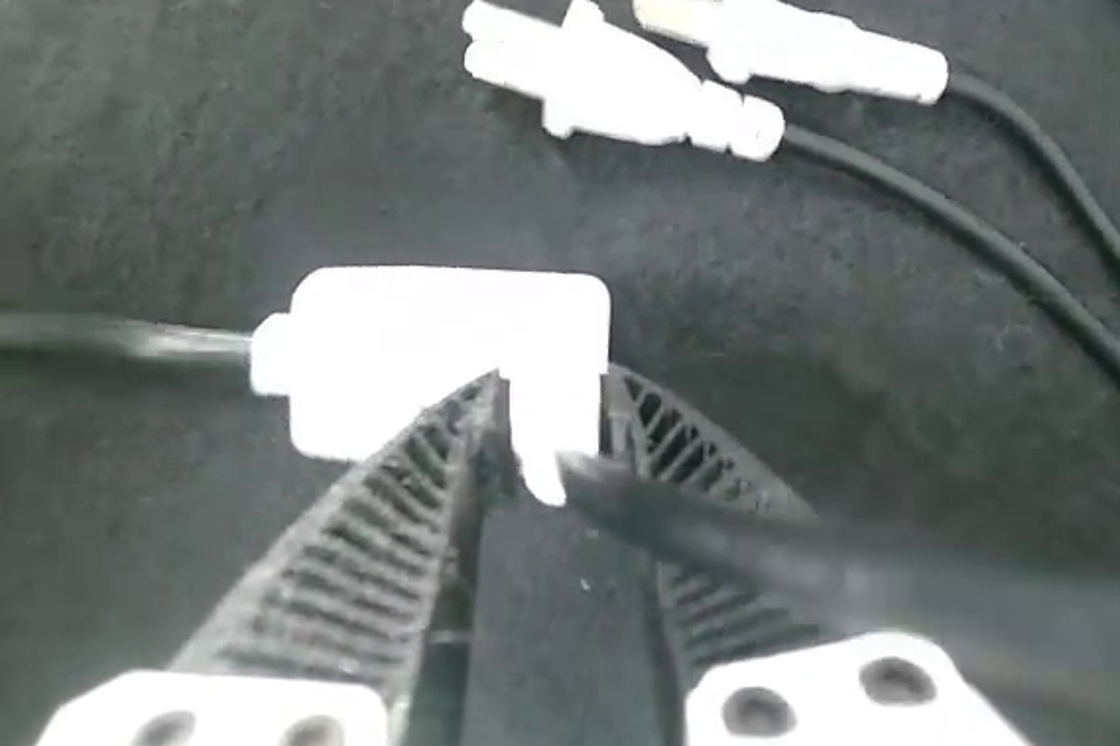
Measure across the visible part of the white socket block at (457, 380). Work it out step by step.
True span ≈ 5.4 cm
Edge pixels: (251, 364), (598, 391)
Span in pixels = √((598 − 251)² + (391 − 364)²) = 348 px
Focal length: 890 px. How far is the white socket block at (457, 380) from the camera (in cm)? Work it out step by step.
Depth = focal length × true span ÷ span in pixels = 890 × 5.4 ÷ 348 = 13.8 cm
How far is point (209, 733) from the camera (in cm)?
7.2
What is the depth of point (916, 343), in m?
0.153
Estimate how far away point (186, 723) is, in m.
0.073
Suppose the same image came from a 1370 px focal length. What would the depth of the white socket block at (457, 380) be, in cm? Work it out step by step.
Depth = focal length × true span ÷ span in pixels = 1370 × 5.4 ÷ 348 = 21.3 cm
